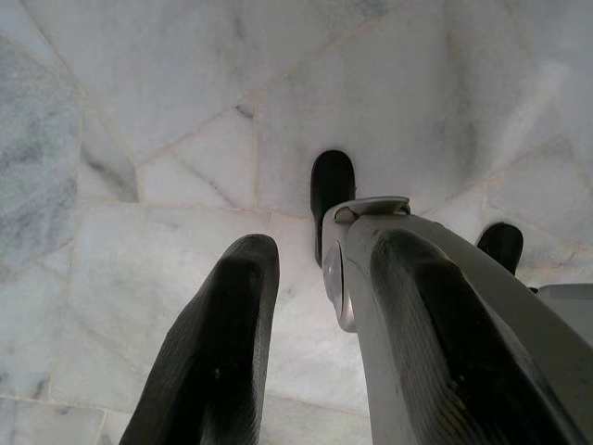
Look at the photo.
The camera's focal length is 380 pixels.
Give me the range from the camera to the pale marble floor at (x=167, y=111). [inches]

24.4 inches

How far from the camera would you say the point at (x=320, y=57) is? [inches]

24.0 inches

Tell me the distance from the viewpoint to the point at (x=127, y=27). [inches]

23.9 inches

Estimate the true distance between the pale marble floor at (x=167, y=111) and the point at (x=42, y=204). [inches]

10.7 inches

Distance of the point at (x=507, y=205) from the lens? [inches]

25.2 inches

How much distance separates the camera from the point at (x=416, y=158)? [inches]

25.0 inches

Would you say the point at (x=479, y=158) lies more than 10 inches from where the camera is?

yes

What is the distance between the camera and the point at (x=538, y=49)? [inches]

24.1 inches

